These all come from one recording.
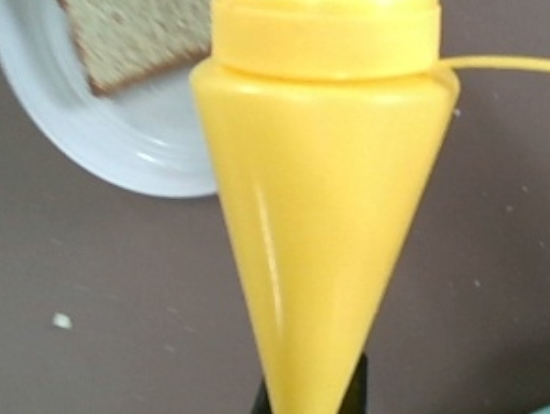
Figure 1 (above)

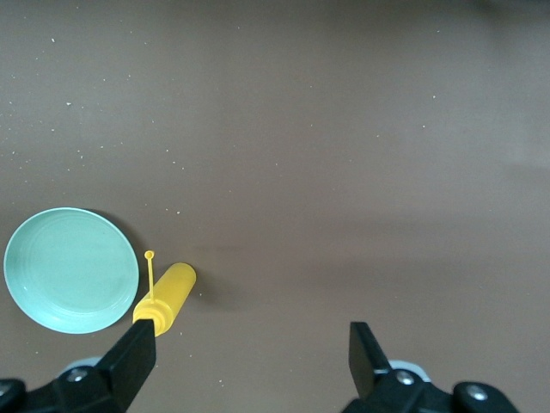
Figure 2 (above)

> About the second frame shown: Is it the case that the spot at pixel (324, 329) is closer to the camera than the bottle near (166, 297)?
Nope
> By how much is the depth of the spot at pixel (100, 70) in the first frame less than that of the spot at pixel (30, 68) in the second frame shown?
113 mm
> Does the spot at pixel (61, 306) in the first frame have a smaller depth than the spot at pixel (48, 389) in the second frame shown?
Nope
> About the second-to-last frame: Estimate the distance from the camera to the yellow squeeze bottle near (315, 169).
111 mm
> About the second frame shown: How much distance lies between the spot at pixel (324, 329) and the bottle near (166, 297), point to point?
277 mm
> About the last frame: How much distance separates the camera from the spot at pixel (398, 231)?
530 mm
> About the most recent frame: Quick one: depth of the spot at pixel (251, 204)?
515 mm
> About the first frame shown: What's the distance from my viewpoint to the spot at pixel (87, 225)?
415 mm
